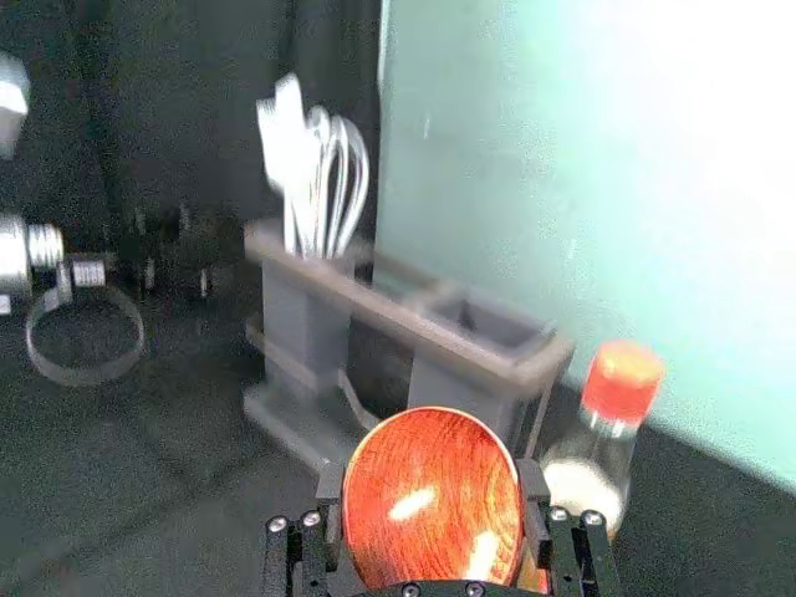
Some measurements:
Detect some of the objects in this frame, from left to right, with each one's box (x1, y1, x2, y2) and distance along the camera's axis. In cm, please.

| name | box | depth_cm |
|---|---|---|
| gray ring | [25, 286, 146, 387] | 42.5 |
| silver metal cylinder | [27, 224, 65, 269] | 37.9 |
| gray utensil holder | [262, 257, 356, 398] | 34.9 |
| gray utensil holder | [408, 291, 555, 453] | 29.0 |
| bottle with red cap | [541, 341, 664, 537] | 24.4 |

